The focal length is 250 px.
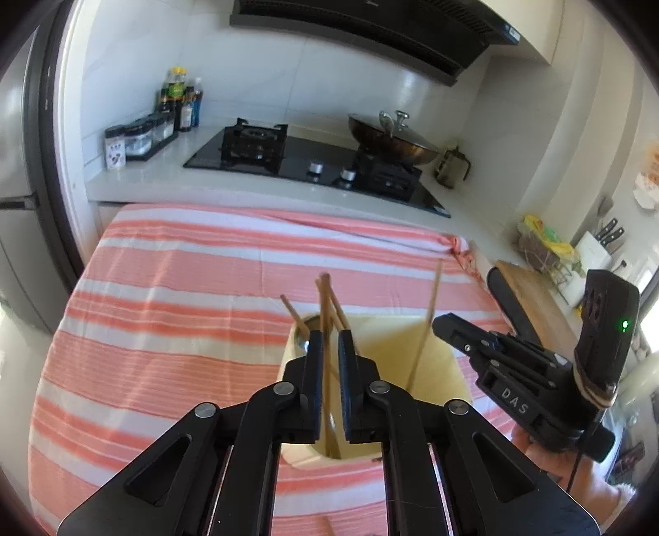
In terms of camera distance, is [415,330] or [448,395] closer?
[448,395]

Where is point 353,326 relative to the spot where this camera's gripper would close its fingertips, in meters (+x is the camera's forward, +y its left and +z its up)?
(0.099, -0.025, -0.014)

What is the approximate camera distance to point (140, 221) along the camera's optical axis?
0.40m

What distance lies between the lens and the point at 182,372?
24.7 centimetres

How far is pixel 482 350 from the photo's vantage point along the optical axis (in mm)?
140

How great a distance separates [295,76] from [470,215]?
84.0 centimetres

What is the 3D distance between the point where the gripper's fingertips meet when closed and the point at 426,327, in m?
0.16

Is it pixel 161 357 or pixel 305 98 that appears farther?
pixel 305 98

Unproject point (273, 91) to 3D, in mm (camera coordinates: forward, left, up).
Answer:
(781, 205, 695)

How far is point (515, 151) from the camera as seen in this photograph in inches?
25.99

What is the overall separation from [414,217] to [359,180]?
0.19 metres

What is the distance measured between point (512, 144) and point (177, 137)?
118.4 cm

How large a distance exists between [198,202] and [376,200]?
418 mm

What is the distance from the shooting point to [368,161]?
0.74 meters

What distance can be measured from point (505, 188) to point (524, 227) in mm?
160

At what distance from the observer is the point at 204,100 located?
0.74 metres

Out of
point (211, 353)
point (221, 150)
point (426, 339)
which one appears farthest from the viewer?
point (221, 150)

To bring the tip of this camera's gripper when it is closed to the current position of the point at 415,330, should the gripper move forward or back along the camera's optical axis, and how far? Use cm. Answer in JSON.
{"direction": "forward", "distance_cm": 12.1}

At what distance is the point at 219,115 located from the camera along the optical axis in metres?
0.80

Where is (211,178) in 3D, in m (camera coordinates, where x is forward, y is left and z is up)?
(0.485, 0.252, 0.205)

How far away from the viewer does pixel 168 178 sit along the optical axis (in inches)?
17.59

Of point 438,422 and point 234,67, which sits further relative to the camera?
point 234,67

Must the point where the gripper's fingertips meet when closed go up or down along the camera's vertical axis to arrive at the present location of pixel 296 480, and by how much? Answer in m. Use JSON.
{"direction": "down", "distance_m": 0.182}

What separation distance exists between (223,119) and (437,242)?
2.958 ft

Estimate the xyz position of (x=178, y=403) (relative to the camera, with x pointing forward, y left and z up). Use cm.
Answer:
(21.9, 16.5, -14.5)

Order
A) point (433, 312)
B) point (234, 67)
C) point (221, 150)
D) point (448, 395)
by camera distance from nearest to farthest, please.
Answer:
point (448, 395)
point (433, 312)
point (221, 150)
point (234, 67)

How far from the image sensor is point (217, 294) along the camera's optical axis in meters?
0.34
